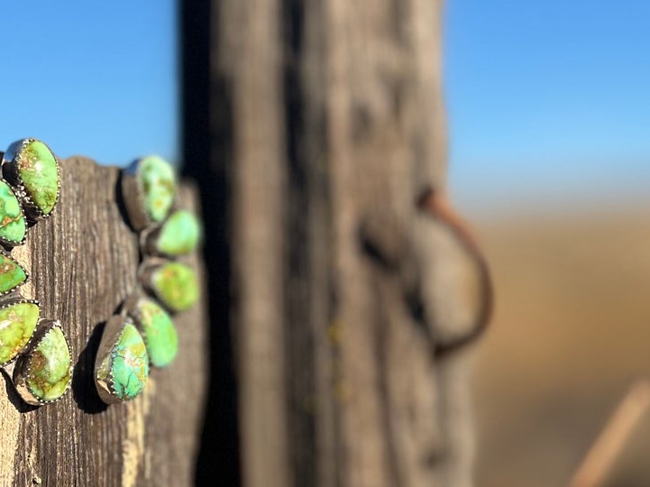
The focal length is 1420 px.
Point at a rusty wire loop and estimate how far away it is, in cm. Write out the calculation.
Location: (480, 268)
Edges: (437, 188), (475, 341)
Size in the image = sqrt((475 - 437)^2 + (341 - 188)^2) = 158 px
Actual size: about 3.8 cm
Depth = focal length * actual size / size in the image = 1420 * 3.8 / 158 = 34.2 cm
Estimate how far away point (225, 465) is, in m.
0.325
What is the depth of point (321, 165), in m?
0.332
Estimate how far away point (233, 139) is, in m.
0.332
